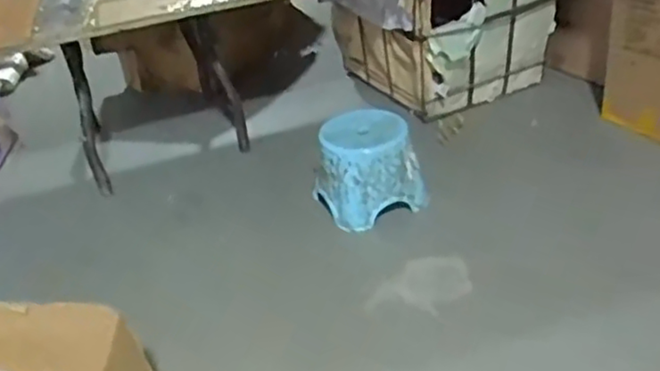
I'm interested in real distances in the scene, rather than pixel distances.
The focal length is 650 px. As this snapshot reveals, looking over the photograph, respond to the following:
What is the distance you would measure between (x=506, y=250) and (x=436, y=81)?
1.996 ft

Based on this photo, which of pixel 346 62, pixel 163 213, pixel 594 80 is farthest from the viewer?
pixel 346 62

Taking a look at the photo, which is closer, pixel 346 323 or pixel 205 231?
pixel 346 323

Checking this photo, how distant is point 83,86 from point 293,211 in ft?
2.702

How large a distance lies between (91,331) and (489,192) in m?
1.308

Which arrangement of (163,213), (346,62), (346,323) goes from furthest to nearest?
(346,62) → (163,213) → (346,323)

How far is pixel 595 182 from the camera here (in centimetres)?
197.5

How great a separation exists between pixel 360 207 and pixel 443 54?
0.653m

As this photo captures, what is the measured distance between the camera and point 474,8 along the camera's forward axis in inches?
84.44

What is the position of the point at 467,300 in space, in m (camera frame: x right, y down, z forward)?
(0.326, 0.273, 1.546)

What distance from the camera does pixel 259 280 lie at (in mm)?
2046

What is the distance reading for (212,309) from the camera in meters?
2.049

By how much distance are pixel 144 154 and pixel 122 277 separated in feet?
1.640

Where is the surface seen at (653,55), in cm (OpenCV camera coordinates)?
(87.1, -34.9, 175.9)

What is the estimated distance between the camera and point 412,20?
2123mm

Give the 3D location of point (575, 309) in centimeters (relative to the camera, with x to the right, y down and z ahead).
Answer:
(56.5, 28.4, 150.1)

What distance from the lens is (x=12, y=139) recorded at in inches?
100.25

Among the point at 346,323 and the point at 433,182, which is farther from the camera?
the point at 433,182

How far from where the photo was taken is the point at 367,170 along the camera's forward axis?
5.741 feet

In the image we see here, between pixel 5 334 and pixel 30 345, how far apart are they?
0.049 metres

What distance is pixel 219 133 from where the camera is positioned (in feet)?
7.840

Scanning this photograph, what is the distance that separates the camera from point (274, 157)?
2.331m

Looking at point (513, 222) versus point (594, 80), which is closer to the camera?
point (513, 222)
